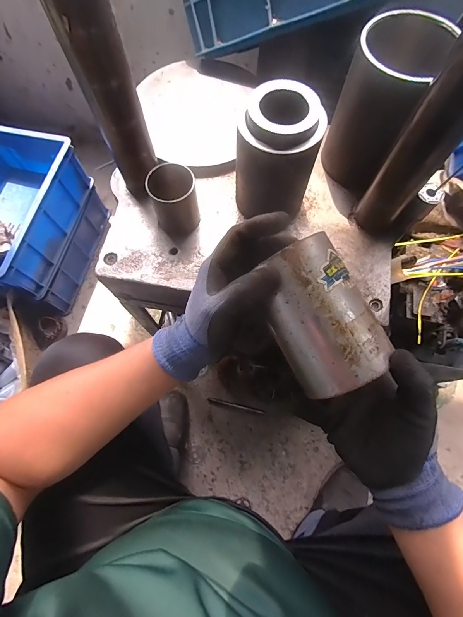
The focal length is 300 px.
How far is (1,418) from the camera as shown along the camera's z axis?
30.5cm

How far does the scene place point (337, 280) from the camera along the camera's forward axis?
26.0 cm

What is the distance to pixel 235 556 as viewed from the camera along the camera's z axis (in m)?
0.329

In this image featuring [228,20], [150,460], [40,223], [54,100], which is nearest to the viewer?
[150,460]

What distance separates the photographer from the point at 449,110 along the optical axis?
12.52 inches

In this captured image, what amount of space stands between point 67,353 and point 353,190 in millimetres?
514

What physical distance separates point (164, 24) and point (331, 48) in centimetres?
49.9

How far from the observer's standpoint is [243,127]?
1.246ft

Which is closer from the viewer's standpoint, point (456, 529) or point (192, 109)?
point (456, 529)

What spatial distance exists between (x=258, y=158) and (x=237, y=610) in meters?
0.479

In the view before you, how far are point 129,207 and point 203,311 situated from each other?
13.50 inches

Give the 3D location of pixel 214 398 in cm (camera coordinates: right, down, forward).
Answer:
(-4.7, 24.6, 83.3)

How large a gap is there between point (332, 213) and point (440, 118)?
198mm

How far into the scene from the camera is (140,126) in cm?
42.6

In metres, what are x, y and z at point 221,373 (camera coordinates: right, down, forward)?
(-0.028, 0.179, 0.832)

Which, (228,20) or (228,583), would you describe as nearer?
(228,583)

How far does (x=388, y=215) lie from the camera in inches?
18.78

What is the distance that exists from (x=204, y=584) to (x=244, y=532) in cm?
10.0

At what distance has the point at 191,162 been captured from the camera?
22.80 inches

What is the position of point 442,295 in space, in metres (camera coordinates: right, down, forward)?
(0.380, -0.023, 0.547)

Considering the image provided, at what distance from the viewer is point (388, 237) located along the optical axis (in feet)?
1.644

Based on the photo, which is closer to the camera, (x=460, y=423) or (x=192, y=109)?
(x=192, y=109)

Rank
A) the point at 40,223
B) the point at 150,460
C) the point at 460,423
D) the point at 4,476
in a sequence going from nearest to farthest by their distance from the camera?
the point at 4,476 < the point at 150,460 < the point at 40,223 < the point at 460,423
